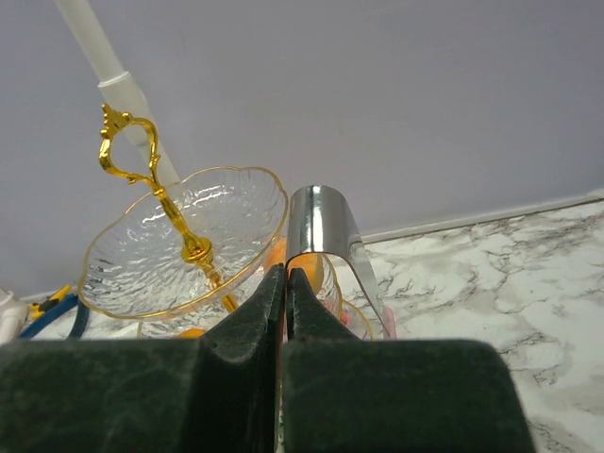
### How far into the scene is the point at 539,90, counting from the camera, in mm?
441 mm.

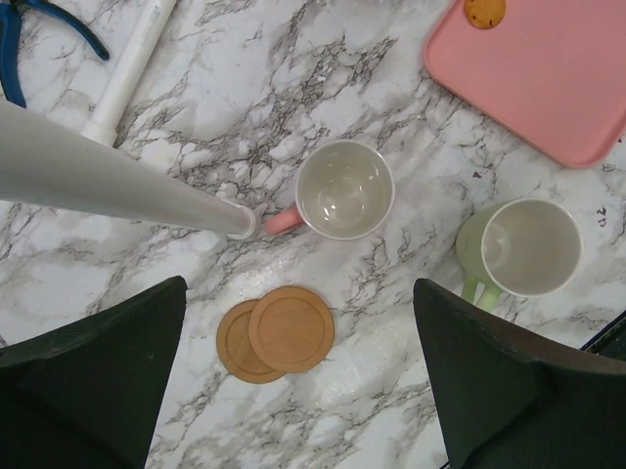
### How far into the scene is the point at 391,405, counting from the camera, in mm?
409 mm.

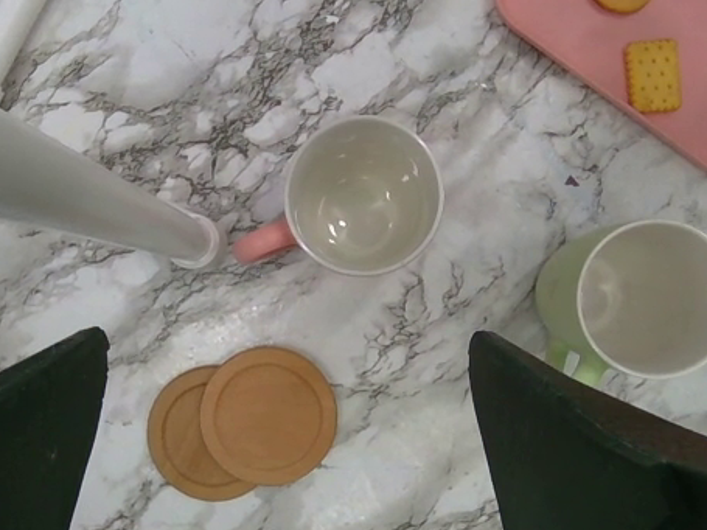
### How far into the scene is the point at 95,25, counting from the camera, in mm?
413 mm.

